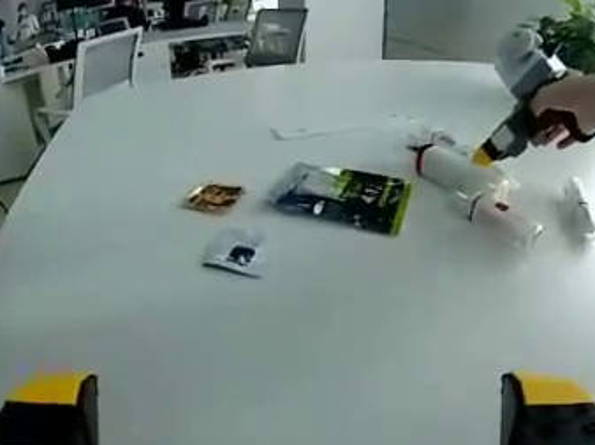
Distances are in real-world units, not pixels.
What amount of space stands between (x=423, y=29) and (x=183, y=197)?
11.440 ft

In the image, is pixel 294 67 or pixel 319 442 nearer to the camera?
pixel 319 442

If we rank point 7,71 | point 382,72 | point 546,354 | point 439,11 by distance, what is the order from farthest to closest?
1. point 439,11
2. point 7,71
3. point 382,72
4. point 546,354

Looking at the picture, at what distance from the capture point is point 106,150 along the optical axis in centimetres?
59.1

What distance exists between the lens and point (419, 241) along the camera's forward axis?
0.367m

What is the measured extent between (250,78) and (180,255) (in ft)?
2.434

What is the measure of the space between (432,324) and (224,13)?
399.7cm

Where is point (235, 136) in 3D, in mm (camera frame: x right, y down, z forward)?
(-105, -144, 606)

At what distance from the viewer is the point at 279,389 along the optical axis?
0.238 meters

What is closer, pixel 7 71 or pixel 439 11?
pixel 7 71

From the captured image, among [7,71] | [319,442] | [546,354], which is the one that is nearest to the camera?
[319,442]

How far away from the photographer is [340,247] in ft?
1.194

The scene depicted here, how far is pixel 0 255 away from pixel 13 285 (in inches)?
3.07

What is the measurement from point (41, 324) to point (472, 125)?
749mm

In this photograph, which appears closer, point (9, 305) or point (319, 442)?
point (319, 442)

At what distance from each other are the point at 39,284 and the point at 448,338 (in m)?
0.392

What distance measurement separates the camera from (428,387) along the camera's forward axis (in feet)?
0.759

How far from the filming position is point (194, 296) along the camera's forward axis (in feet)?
1.022

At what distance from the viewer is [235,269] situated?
0.338m

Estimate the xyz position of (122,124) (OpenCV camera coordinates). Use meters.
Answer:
(-0.370, -0.205, 0.701)

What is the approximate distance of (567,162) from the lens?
1.743 feet

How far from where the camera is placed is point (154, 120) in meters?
0.705

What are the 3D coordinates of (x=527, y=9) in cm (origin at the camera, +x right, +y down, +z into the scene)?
(170.3, -157.0, 202.5)
